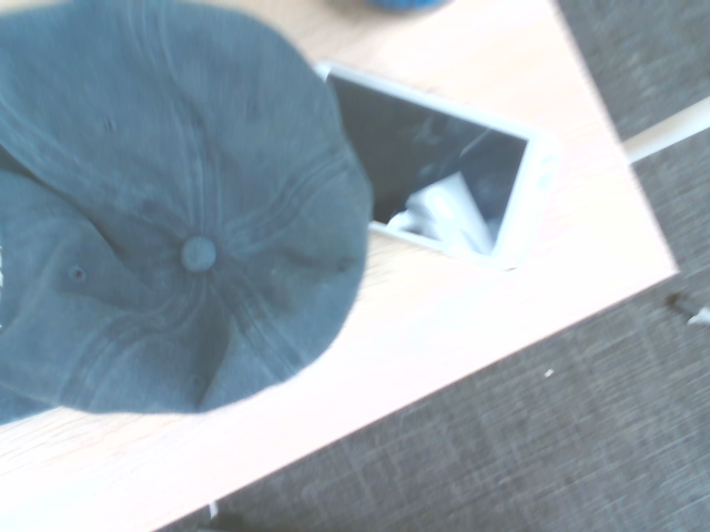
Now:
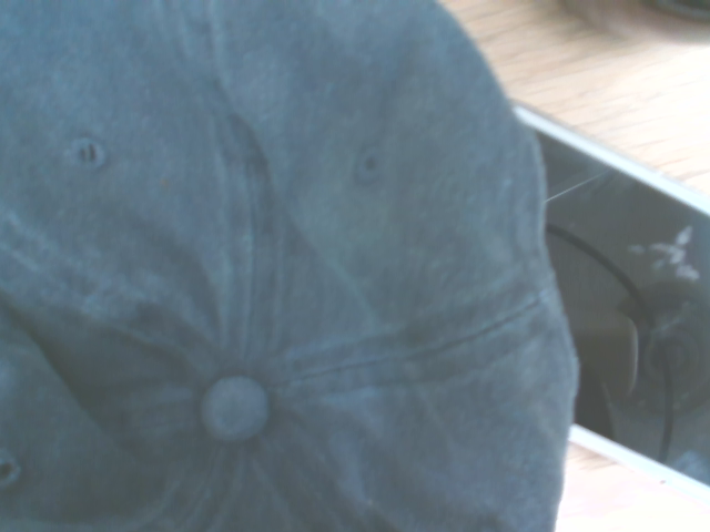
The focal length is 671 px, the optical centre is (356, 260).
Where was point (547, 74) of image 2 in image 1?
[345, 45]
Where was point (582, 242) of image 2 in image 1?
[375, 132]
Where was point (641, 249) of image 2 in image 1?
[405, 133]
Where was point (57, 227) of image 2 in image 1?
[97, 158]
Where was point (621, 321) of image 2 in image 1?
[401, 171]
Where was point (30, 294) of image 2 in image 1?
[89, 194]
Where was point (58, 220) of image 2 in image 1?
[97, 154]
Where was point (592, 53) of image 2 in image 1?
[367, 31]
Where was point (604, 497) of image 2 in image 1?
[409, 267]
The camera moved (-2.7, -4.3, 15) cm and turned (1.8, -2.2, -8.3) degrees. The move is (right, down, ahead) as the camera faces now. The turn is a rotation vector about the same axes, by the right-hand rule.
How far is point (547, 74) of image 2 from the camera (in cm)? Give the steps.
Same point in image 1: (345, 45)
Lens distortion: small
Corrected for the turn = (345, 45) rotated by (-1.8, 2.2, 8.3) degrees = (400, 70)
Shift in x = 400 - 547 = -147 px
Pixels from centre = 400 - 356 = 44 px
Depth = (focal length * move right - pixels from centre * move ahead) / shift = (671 * (-2.7) - 44 * 15) / (-147) = (-1811.7 - 660) / (-147) = -2471.7 / (-147) = 16.8 cm
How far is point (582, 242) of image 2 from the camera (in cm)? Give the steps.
Same point in image 1: (375, 132)
Lens distortion: small
Corrected for the turn = (375, 132) rotated by (-1.8, 2.2, 8.3) degrees = (417, 159)
Shift in x = 417 - 582 = -165 px
Pixels from centre = 417 - 356 = 61 px
Depth = (focal length * move right - pixels from centre * move ahead) / shift = (671 * (-2.7) - 61 * 15) / (-165) = (-1811.7 - 915) / (-165) = -2726.7 / (-165) = 16.5 cm
